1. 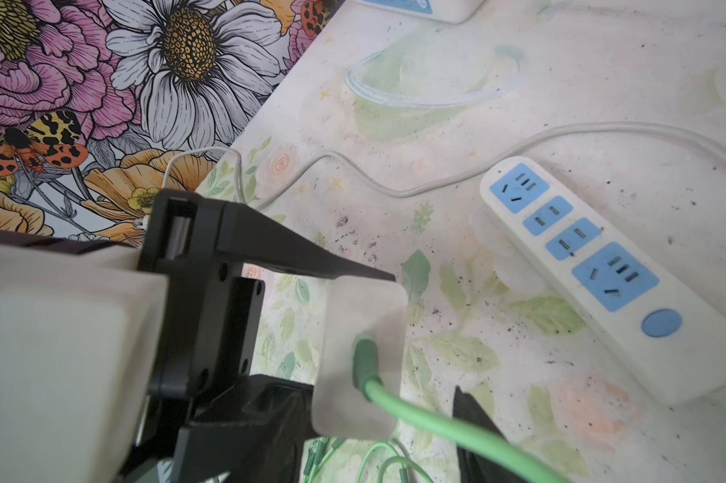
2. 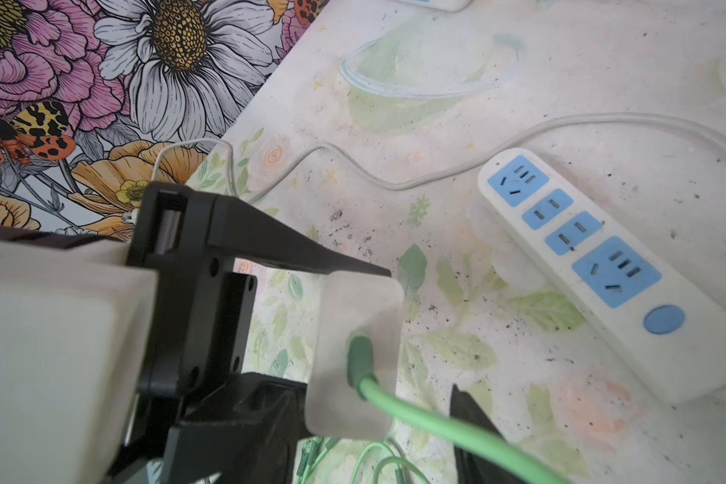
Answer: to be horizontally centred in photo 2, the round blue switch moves left.
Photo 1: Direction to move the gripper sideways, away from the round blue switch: left.
